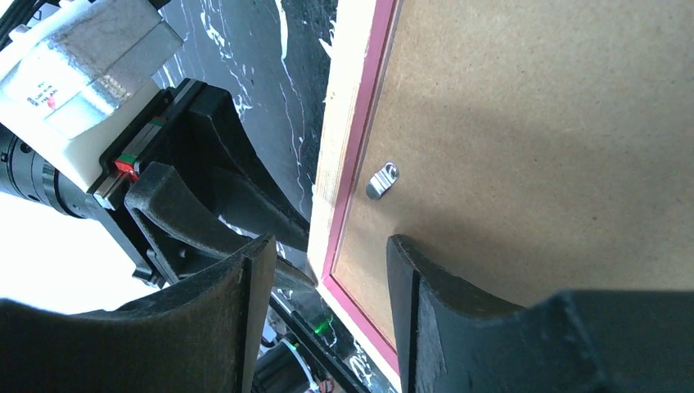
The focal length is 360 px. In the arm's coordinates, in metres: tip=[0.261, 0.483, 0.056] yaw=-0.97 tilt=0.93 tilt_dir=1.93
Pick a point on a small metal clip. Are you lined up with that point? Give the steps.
Small metal clip: pixel (386, 176)
Going straight down, the gripper lands at: (371, 218)
Offset right in the picture: about 0.007 m
Offset up in the picture: about 0.026 m
Picture right, in the arm's axes = (cos(yaw), sin(yaw)) = (cos(-0.97), sin(-0.97)) = (0.565, -0.825)
Picture up, in the arm's axes = (-sin(yaw), cos(yaw)) = (0.825, 0.565)
Move = offset right * picture right + offset up * picture up = 0.007 * (0.565, -0.825) + 0.026 * (0.825, 0.565) = (0.025, 0.009) m
Target = tip + move = (0.261, 0.483) + (0.025, 0.009) = (0.286, 0.492) m
Distance to move = sqrt(0.025^2 + 0.009^2) = 0.027 m
Lined up (within 0.02 m)? 0.027 >= 0.02, so no
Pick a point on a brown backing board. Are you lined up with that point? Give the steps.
Brown backing board: pixel (534, 127)
Going straight down, the gripper lands at: (371, 218)
Offset right in the picture: about 0.053 m
Offset up in the picture: about 0.065 m
Picture right, in the arm's axes = (cos(yaw), sin(yaw)) = (cos(-0.97), sin(-0.97)) = (0.565, -0.825)
Picture up, in the arm's axes = (-sin(yaw), cos(yaw)) = (0.825, 0.565)
Move = offset right * picture right + offset up * picture up = 0.053 * (0.565, -0.825) + 0.065 * (0.825, 0.565) = (0.084, -0.007) m
Target = tip + move = (0.261, 0.483) + (0.084, -0.007) = (0.345, 0.476) m
Distance to move = sqrt(0.084^2 + (-0.007)^2) = 0.084 m
Lined up (within 0.02 m)? 0.084 >= 0.02, so no
